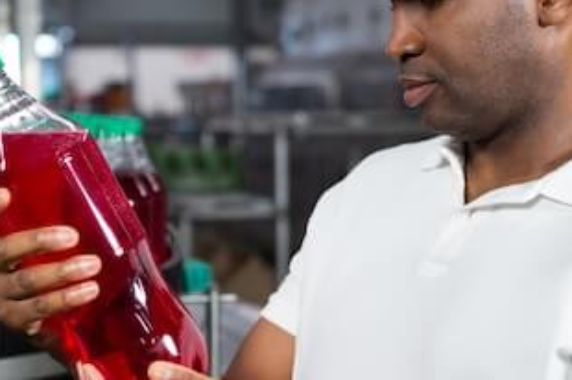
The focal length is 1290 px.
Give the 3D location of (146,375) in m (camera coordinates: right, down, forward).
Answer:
(-0.11, 0.15, 1.03)

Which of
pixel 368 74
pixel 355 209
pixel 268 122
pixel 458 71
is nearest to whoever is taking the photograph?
pixel 458 71

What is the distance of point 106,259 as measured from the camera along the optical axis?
3.30 feet

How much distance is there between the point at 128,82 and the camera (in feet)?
35.3

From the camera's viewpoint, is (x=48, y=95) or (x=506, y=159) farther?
(x=48, y=95)

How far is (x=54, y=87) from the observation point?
11702 mm

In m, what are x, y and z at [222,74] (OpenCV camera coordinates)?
(-0.85, -1.55, 17.28)

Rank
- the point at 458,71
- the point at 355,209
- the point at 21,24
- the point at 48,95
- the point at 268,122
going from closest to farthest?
the point at 458,71
the point at 355,209
the point at 21,24
the point at 268,122
the point at 48,95

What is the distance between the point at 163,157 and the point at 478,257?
519 cm

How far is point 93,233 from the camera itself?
1.00 meters

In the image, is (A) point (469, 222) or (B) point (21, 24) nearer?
(A) point (469, 222)

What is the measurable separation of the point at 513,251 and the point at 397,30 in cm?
20

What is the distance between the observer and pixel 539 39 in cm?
102

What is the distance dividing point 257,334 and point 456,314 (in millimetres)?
294

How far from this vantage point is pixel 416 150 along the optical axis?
4.03 feet

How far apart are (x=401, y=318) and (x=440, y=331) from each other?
5 cm

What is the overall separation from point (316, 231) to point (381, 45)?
7440 millimetres

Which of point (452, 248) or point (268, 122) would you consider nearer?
point (452, 248)

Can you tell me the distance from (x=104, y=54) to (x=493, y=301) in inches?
637

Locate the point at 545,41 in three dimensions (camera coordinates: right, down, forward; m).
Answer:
(0.20, -0.12, 1.02)

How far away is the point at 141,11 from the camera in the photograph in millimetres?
16527

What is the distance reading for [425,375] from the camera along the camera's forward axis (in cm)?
102

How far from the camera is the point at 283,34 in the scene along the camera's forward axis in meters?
11.7
